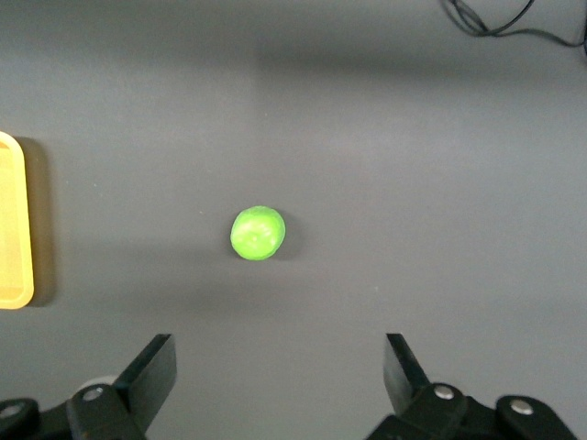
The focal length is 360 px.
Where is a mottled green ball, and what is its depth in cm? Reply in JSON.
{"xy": [258, 234], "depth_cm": 46.3}
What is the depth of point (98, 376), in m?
0.581
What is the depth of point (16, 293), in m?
0.546
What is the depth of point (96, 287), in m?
0.555
